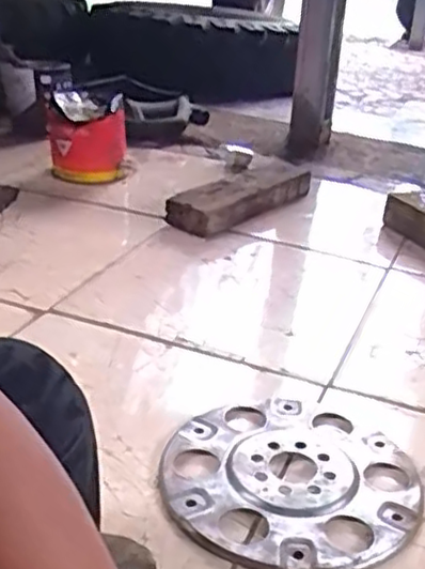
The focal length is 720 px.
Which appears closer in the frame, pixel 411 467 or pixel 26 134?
pixel 411 467

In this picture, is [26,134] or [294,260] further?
[26,134]

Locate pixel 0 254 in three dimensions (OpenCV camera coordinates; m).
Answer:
(-0.343, -0.046, 1.213)

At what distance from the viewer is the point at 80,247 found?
4.147ft

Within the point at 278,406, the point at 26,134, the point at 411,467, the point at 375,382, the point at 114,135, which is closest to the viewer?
the point at 411,467

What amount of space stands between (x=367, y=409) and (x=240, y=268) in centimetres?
44.4

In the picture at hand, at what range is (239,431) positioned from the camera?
791mm

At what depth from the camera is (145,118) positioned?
184.6cm

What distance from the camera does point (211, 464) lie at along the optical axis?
74.1 centimetres

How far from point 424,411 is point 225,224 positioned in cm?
55.9

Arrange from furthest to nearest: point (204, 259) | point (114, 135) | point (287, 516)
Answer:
point (114, 135)
point (204, 259)
point (287, 516)

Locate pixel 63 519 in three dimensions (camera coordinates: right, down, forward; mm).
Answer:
(-73, 115, 348)

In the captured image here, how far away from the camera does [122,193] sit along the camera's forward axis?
59.18 inches

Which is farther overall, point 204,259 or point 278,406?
point 204,259

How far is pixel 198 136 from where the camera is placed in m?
1.884

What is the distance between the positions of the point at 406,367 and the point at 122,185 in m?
0.778

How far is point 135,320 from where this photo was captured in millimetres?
1023

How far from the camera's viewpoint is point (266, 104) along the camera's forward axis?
7.308ft

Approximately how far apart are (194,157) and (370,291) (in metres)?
0.706

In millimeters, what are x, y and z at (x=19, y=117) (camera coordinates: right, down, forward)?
(-434, -372, 1729)

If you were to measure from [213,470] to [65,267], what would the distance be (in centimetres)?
54.7

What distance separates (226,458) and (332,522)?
0.136 m

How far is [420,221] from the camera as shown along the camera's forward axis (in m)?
1.341
